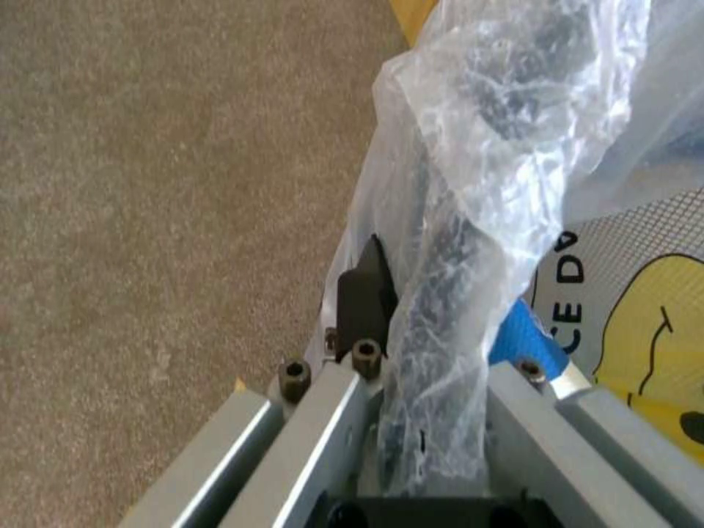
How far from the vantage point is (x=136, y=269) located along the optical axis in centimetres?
32.7

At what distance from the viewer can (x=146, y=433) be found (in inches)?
11.64

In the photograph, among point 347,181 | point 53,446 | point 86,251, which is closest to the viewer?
point 53,446

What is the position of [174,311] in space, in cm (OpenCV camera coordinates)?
(-16.2, 3.1, 32.7)

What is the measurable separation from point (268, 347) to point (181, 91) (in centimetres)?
23.2

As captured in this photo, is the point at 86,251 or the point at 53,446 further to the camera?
the point at 86,251

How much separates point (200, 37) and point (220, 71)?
0.041 metres

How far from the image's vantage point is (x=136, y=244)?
33.3cm

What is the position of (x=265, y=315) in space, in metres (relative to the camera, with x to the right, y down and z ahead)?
(-0.084, 0.036, 0.349)

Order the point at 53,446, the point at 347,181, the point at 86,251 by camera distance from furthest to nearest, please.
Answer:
the point at 347,181
the point at 86,251
the point at 53,446

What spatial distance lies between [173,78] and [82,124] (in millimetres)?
95

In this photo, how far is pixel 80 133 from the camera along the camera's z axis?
34.6 centimetres

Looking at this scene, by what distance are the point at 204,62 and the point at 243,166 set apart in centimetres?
10.8

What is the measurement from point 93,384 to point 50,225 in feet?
0.388

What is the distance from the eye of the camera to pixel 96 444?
0.932ft

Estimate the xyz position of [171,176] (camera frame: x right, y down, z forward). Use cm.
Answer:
(-18.1, -6.9, 36.0)

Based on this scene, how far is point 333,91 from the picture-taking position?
443 mm

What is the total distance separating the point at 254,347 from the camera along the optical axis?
0.338 metres

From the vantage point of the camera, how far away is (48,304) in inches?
11.83

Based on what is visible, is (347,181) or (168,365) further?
(347,181)

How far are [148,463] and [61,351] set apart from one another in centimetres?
10.1

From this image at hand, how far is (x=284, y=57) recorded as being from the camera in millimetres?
435

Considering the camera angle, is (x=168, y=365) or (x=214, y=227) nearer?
(x=168, y=365)
